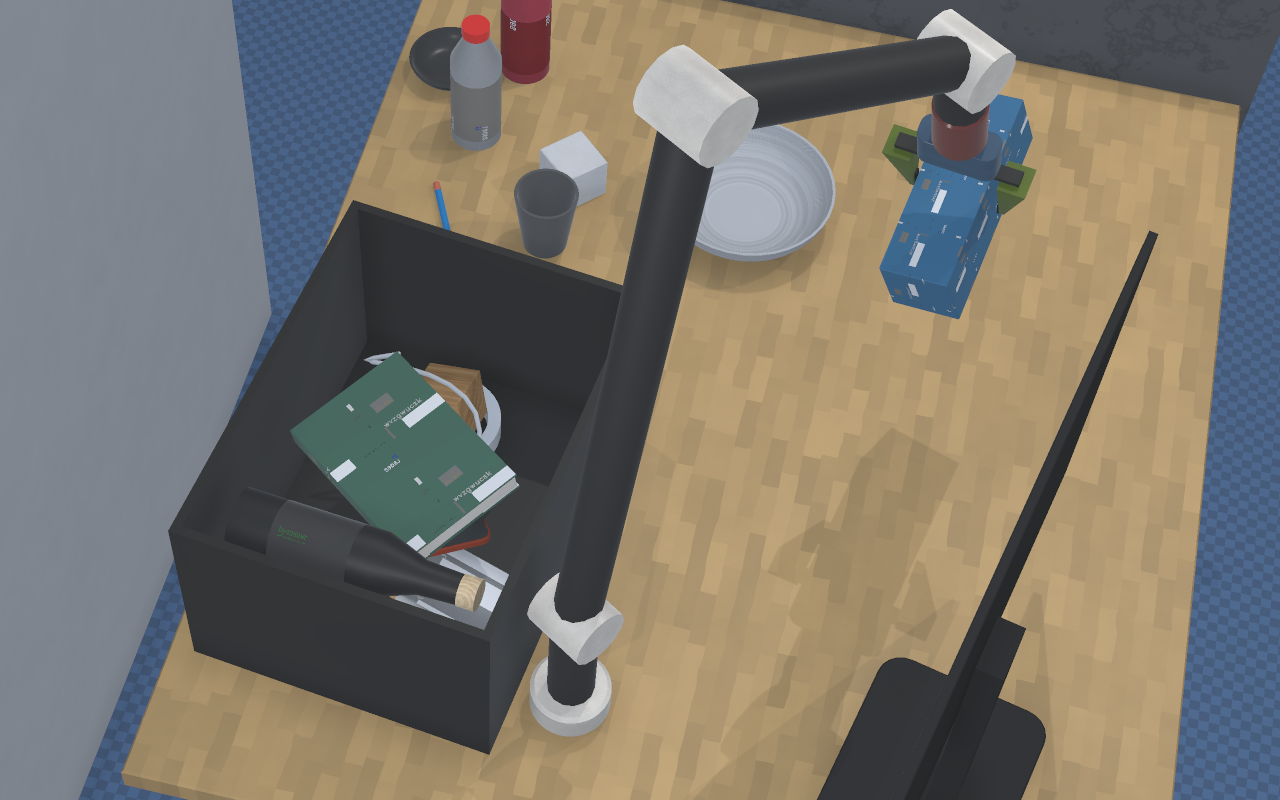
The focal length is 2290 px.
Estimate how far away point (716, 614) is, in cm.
222.4
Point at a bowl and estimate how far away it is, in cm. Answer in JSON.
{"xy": [766, 197], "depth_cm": 251.9}
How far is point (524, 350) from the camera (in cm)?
229.4
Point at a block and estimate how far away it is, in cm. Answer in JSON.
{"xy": [577, 164], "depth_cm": 246.6}
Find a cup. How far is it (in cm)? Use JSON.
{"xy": [545, 210], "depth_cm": 246.6}
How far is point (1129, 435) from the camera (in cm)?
237.1
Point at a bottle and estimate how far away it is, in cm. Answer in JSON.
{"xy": [344, 550], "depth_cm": 200.5}
